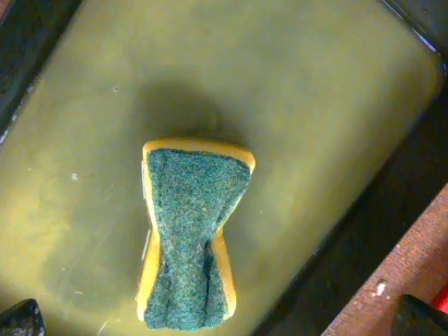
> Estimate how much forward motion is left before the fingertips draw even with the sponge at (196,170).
Something like 7.8 cm.
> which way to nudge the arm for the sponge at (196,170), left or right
Left, I think.
